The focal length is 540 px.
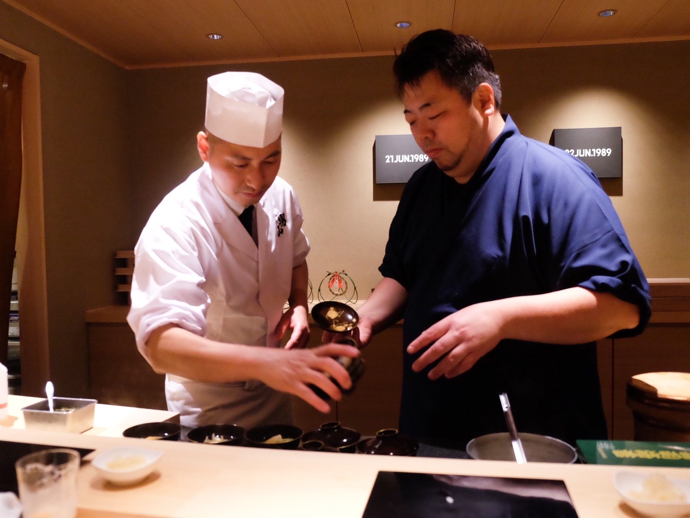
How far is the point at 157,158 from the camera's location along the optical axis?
159 inches

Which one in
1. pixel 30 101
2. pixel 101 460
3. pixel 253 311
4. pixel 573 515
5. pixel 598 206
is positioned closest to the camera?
pixel 573 515

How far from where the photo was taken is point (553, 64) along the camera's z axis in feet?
11.7

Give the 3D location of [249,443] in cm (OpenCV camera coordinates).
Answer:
(-22, 43, 126)

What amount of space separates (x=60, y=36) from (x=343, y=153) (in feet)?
6.18

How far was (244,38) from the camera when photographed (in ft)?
11.3

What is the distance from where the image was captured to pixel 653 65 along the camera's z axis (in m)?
3.51

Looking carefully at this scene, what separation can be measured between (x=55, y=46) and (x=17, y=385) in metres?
2.01

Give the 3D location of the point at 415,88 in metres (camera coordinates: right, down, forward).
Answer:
(0.20, -0.48, 1.52)

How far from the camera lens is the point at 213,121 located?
1529 millimetres

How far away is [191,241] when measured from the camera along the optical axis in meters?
1.52

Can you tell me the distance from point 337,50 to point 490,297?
2.69 metres

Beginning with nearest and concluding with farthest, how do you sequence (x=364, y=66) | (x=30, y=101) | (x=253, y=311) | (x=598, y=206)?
(x=598, y=206) < (x=253, y=311) < (x=30, y=101) < (x=364, y=66)

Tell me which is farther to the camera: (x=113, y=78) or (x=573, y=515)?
(x=113, y=78)

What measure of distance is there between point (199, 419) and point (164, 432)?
0.37 meters

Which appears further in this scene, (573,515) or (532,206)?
(532,206)

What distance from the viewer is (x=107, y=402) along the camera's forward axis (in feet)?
11.7

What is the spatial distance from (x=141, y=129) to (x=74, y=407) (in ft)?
9.69

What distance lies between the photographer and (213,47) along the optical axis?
3.60m

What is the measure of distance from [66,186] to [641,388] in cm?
326

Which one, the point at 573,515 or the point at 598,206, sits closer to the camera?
the point at 573,515

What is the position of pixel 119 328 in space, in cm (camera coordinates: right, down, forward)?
(-146, 45, 352)

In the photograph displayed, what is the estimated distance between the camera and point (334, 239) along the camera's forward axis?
387cm
